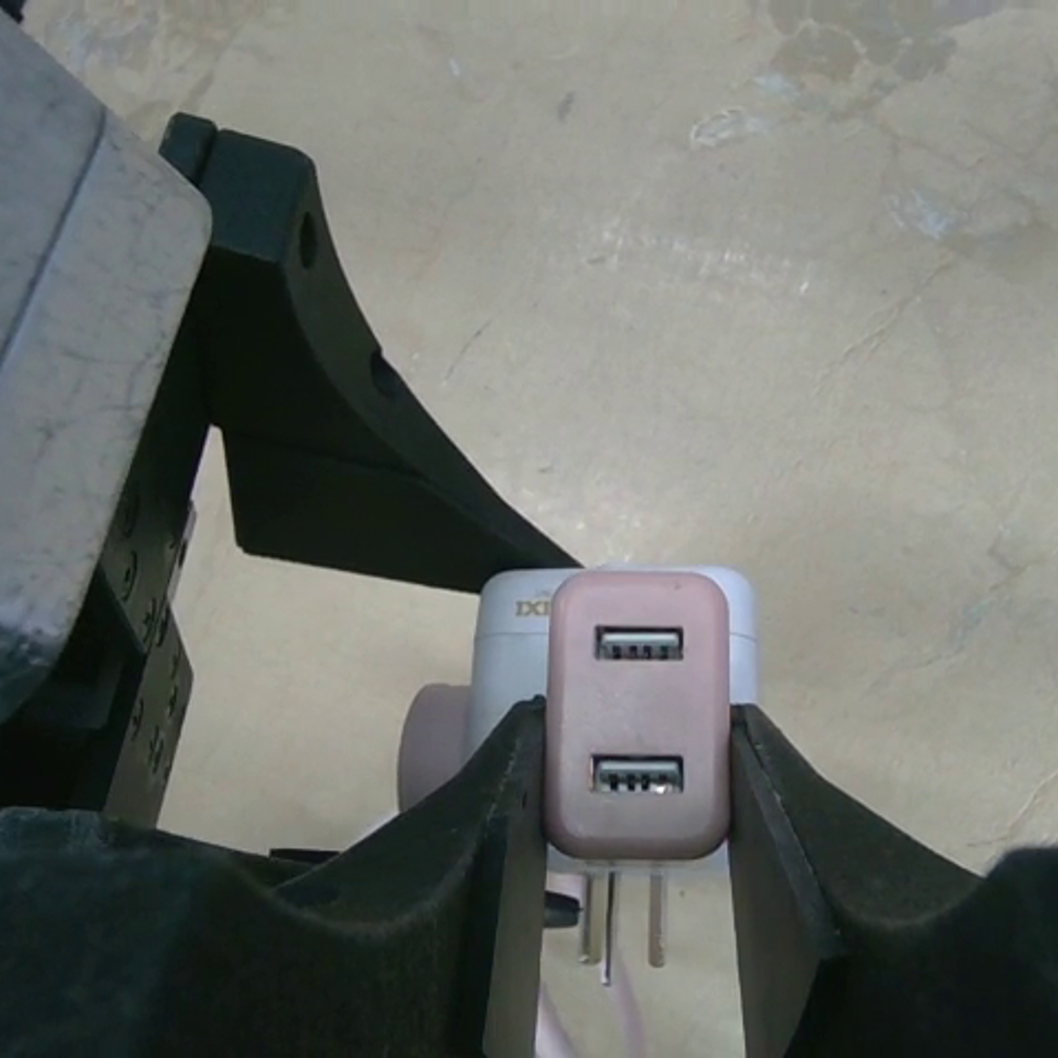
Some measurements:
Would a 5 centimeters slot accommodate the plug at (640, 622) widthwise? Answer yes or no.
yes
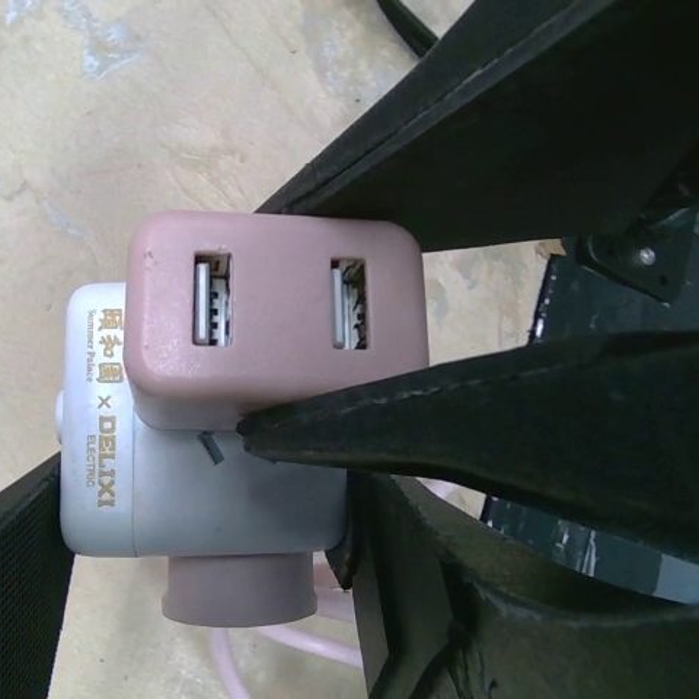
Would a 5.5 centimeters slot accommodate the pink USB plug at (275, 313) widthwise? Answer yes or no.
yes
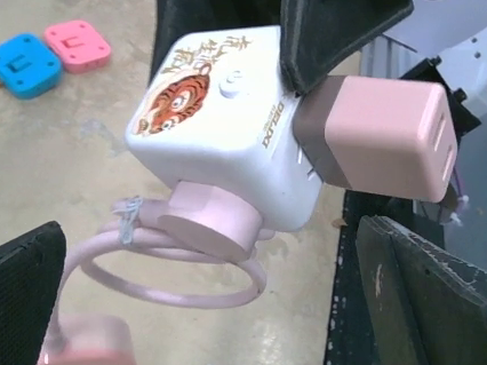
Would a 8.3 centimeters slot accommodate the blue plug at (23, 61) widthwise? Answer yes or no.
yes
